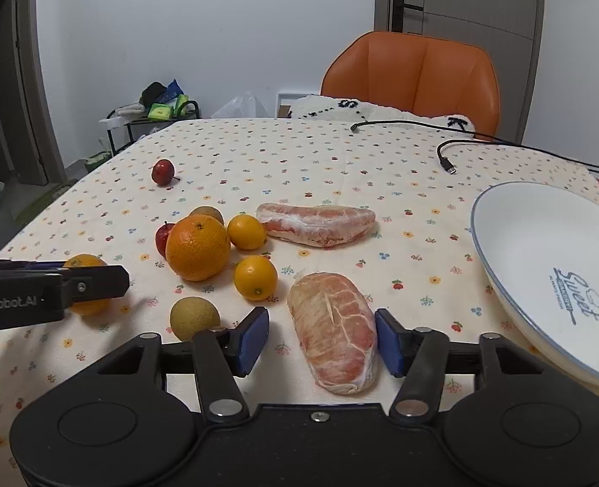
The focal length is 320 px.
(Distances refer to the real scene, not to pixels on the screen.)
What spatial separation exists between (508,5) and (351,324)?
176.3cm

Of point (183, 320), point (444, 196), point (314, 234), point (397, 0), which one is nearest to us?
point (183, 320)

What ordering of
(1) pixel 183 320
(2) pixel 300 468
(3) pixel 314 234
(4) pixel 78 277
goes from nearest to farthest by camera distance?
(2) pixel 300 468, (4) pixel 78 277, (1) pixel 183 320, (3) pixel 314 234

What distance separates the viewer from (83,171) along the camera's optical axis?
2102 mm

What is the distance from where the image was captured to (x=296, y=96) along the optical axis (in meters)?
1.561

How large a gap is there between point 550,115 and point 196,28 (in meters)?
1.894

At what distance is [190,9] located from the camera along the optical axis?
4.441ft

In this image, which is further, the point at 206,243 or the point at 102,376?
the point at 206,243

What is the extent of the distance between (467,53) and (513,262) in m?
0.702

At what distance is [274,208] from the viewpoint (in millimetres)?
232

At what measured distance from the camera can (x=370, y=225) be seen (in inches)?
8.75

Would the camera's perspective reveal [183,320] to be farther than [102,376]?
Yes

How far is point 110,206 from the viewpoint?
27.7cm

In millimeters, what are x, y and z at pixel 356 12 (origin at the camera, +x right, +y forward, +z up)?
(259, 1237, 1131)

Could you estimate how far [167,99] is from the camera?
160.4 centimetres

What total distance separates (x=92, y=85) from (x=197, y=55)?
0.954 m

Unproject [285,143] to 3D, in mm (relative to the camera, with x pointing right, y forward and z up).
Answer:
(-19, 382, 124)

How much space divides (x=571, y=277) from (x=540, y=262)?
1.15 inches

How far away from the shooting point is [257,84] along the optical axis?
1580 mm

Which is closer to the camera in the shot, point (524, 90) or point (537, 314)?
point (537, 314)

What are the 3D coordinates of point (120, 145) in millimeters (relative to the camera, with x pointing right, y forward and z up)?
(-1259, 1883, 673)

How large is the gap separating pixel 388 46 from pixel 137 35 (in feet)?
5.476

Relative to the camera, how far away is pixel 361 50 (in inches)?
28.92
